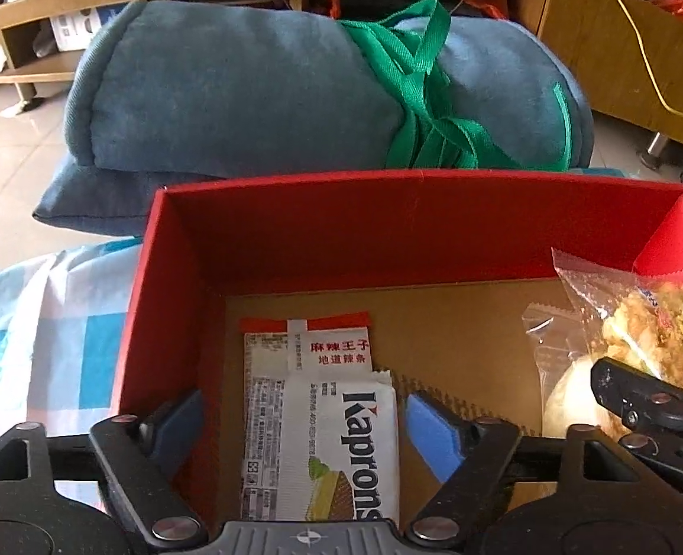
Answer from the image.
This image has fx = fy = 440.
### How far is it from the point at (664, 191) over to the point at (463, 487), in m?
I'd say 0.212 m.

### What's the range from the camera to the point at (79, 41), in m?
That's 0.734 m.

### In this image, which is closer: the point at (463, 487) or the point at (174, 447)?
The closer one is the point at (463, 487).

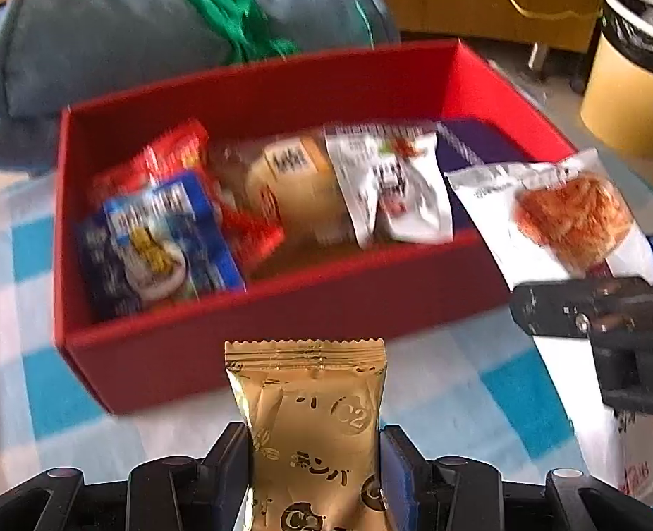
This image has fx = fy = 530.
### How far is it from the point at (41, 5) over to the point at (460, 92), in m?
I'd say 0.335 m.

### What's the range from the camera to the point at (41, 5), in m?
That's 0.343 m.

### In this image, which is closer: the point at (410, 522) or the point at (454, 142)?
The closer one is the point at (410, 522).

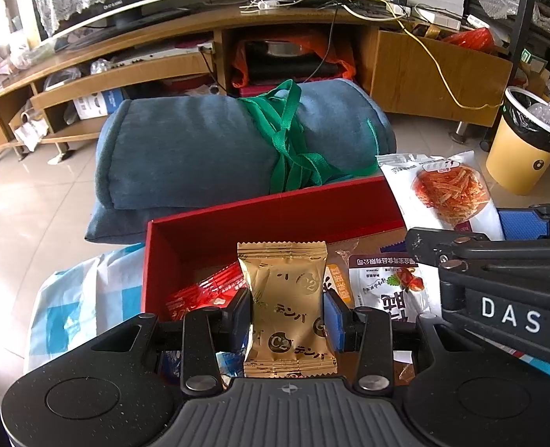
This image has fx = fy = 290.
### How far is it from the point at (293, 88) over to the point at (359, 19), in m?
I'd say 0.462 m.

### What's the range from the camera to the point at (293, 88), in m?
That's 0.313 m.

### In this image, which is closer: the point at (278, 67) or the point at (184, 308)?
The closer one is the point at (184, 308).

